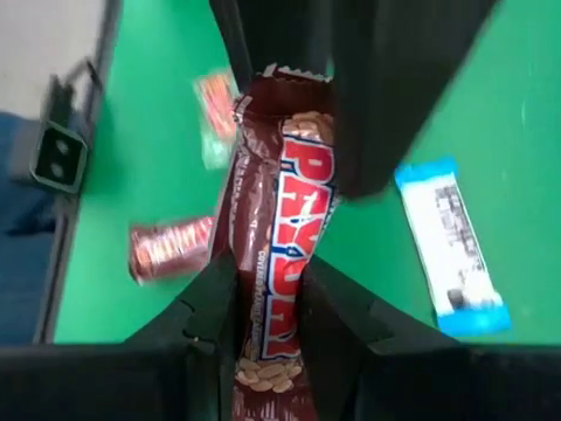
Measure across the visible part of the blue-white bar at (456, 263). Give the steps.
True span ≈ 9.7 cm
Endpoints: (428, 163), (477, 335)
Apparent span = √((477 - 428)² + (335 - 163)²) = 179 px
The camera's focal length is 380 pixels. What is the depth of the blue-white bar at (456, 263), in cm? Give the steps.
Depth = focal length × true span / apparent span = 380 × 9.7 / 179 = 20.6 cm
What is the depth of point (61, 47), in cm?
150.7
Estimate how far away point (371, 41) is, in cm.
6.4
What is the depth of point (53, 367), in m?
0.035
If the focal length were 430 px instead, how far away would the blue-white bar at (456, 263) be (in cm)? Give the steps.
Depth = focal length × true span / apparent span = 430 × 9.7 / 179 = 23.3 cm
